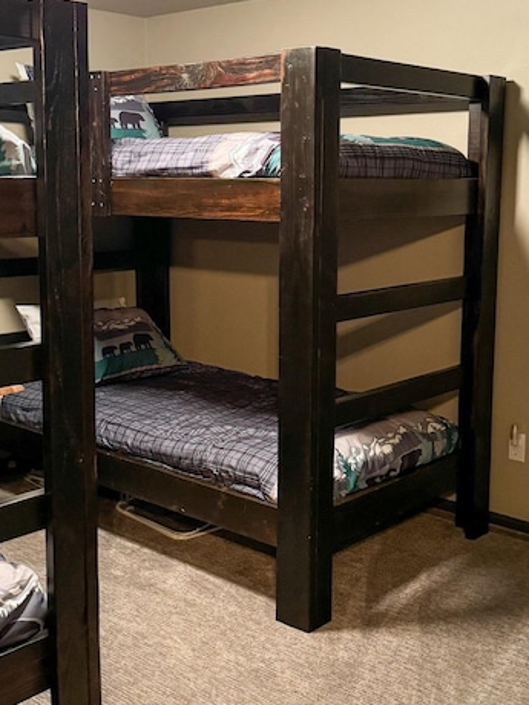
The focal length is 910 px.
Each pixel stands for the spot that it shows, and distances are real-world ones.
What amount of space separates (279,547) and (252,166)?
1.17m

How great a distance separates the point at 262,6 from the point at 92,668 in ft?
9.67

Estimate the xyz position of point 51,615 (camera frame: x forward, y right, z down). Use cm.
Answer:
(197, -45, 56)

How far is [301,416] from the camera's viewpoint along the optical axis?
8.75 ft

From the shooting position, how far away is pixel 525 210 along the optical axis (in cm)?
324

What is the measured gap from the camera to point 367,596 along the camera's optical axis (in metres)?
2.92

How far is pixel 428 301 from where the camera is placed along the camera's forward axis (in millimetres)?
3069

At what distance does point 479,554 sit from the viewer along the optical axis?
10.6 ft

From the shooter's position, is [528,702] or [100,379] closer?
[528,702]

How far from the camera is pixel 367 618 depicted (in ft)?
9.14

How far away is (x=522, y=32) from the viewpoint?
315cm

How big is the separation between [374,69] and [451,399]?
4.52 ft

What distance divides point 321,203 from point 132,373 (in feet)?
5.48

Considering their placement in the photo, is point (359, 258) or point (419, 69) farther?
point (359, 258)

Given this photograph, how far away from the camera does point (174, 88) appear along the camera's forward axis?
2.93 meters

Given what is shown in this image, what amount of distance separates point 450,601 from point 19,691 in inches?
57.0

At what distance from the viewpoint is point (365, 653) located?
8.50 feet

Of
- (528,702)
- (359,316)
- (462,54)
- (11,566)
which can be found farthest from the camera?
(462,54)

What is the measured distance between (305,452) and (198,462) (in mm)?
497

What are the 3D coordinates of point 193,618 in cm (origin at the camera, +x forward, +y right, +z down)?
(278, -21, 80)

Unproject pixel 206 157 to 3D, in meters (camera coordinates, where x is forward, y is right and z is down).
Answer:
(2.96, -0.19, -0.65)

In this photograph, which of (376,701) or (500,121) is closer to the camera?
(376,701)

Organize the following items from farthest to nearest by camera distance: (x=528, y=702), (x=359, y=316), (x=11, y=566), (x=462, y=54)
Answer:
(x=462, y=54) > (x=359, y=316) > (x=528, y=702) > (x=11, y=566)
